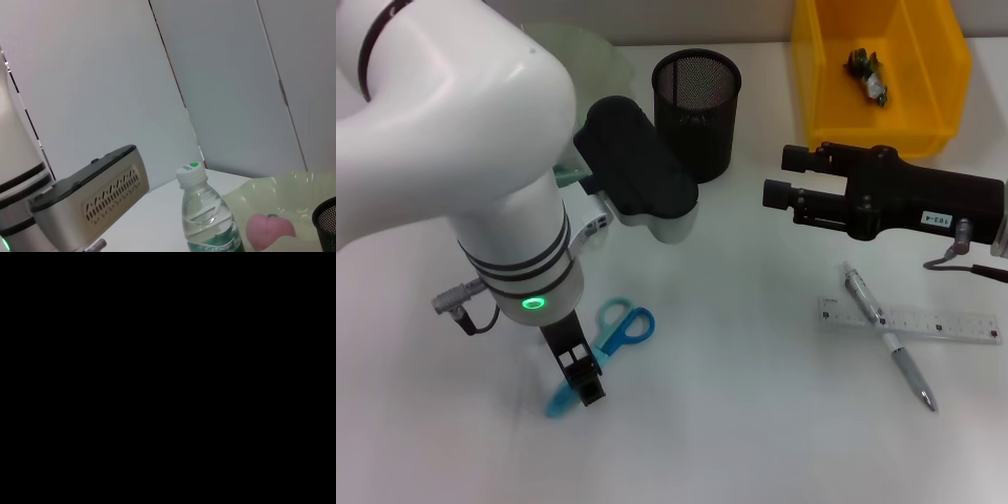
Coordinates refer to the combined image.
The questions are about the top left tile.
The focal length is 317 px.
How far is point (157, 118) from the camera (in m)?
0.906
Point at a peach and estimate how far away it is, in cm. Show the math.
Position in the image: (268, 227)
Edge pixels: (247, 237), (289, 220)
Apparent span = sqrt((289 - 247)**2 + (237 - 220)**2) = 45 px
Real span ~ 6.2 cm
Distance = focal length * real span / apparent span = 317 * 6.2 / 45 = 43.7 cm
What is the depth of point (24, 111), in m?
0.776
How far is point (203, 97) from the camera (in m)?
0.820
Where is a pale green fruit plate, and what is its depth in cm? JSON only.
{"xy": [294, 191], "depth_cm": 54.0}
